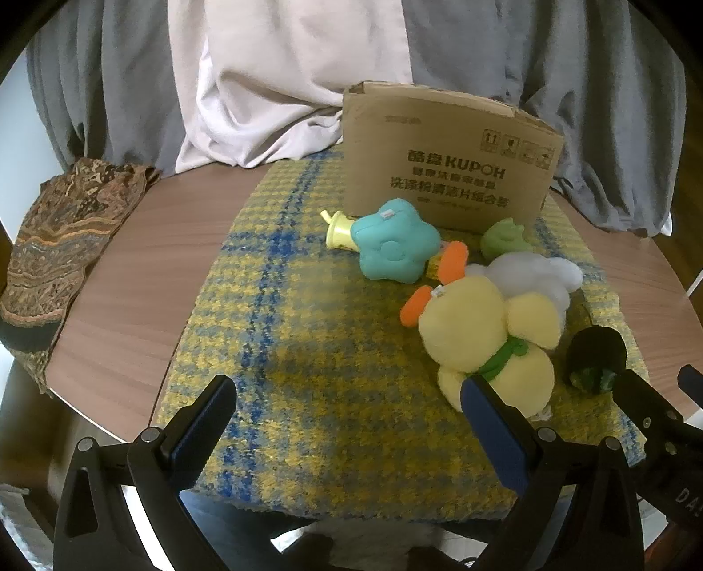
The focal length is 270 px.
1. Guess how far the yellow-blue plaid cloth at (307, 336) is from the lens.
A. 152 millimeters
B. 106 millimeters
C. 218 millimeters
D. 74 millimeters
C.
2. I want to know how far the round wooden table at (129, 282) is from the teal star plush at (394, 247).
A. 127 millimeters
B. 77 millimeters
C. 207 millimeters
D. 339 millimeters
D.
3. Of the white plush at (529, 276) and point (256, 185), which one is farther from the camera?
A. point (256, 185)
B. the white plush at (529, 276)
A.
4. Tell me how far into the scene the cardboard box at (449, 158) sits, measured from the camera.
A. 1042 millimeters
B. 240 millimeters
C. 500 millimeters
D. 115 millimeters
B.
